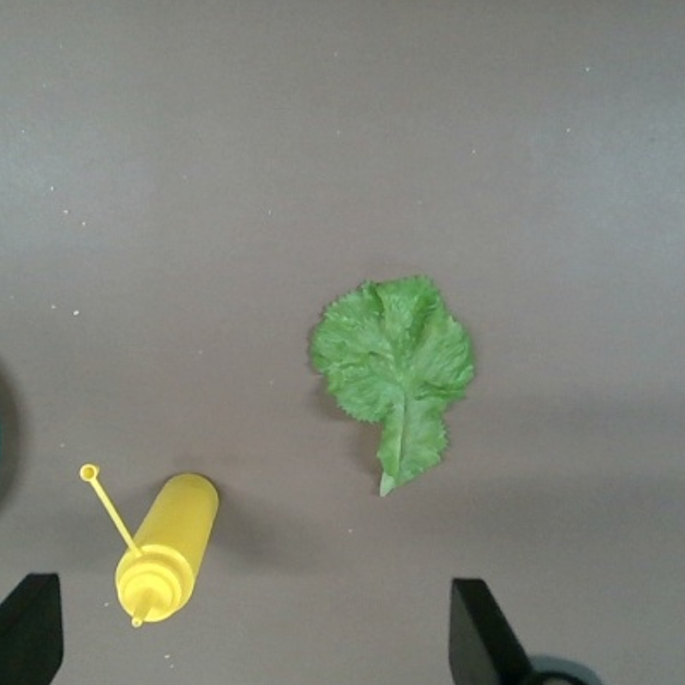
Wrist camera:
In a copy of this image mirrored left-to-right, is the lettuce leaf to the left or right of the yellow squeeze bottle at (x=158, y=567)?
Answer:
Left.
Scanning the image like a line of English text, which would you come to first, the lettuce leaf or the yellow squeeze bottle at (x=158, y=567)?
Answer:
The yellow squeeze bottle.
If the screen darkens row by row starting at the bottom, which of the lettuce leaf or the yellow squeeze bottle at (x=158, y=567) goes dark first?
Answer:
The yellow squeeze bottle.
